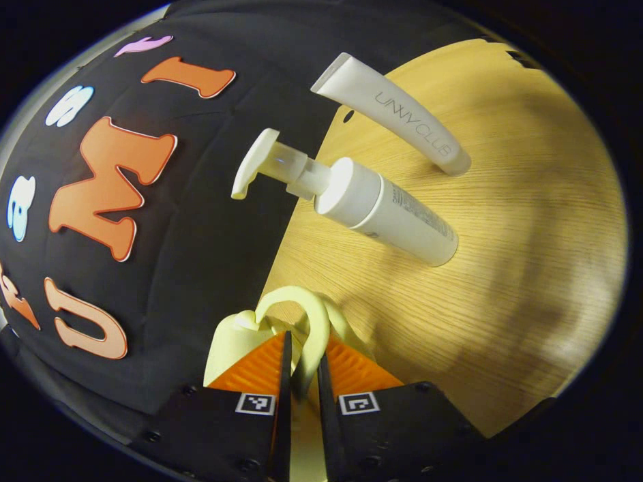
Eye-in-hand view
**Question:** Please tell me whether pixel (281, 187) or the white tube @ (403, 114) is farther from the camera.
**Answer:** Probably pixel (281, 187).

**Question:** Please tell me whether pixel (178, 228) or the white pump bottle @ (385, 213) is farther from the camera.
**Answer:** Probably pixel (178, 228).

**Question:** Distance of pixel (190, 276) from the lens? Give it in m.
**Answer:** I'd say 0.529 m.

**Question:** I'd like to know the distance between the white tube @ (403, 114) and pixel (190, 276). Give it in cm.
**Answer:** Around 62.7 cm.

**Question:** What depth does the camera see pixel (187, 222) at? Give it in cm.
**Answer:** Depth: 51.0 cm.

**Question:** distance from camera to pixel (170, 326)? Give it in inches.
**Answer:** 19.5 in or so.

